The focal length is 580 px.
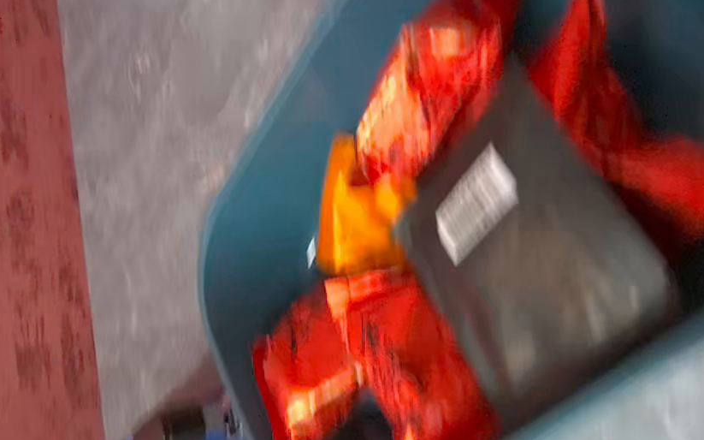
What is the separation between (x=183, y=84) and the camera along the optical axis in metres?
0.431

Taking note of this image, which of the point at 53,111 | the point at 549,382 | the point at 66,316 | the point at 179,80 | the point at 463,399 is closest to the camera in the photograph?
the point at 549,382

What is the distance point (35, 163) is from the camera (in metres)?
0.615

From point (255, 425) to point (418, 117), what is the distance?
148mm

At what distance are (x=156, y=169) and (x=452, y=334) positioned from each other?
0.315m

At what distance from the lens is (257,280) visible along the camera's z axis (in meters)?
0.304

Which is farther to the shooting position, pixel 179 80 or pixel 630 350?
pixel 179 80

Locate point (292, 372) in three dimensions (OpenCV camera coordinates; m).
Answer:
(-0.027, 0.067, 0.261)

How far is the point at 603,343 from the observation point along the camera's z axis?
0.575ft

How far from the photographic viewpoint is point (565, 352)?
0.184 meters

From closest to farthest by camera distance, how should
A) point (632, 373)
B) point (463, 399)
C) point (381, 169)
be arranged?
1. point (632, 373)
2. point (463, 399)
3. point (381, 169)

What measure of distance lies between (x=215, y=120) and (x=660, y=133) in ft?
0.930

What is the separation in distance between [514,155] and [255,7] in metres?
0.234

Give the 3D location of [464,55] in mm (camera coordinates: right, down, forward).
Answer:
(39, -50, 205)

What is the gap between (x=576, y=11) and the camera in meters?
0.189

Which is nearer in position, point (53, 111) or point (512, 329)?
point (512, 329)

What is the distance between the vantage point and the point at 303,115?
0.257m

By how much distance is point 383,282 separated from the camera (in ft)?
0.784

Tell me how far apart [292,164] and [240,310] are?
75 mm

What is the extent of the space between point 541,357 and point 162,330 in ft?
1.108

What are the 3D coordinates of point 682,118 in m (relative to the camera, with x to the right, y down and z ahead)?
(0.111, -0.031, 0.195)

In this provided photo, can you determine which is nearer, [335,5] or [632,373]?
[632,373]

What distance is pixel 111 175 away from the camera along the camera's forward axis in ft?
1.683
